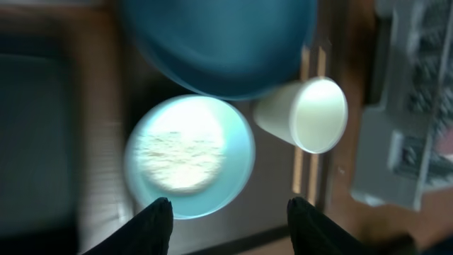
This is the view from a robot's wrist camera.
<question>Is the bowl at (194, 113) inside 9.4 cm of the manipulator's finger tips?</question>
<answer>nope</answer>
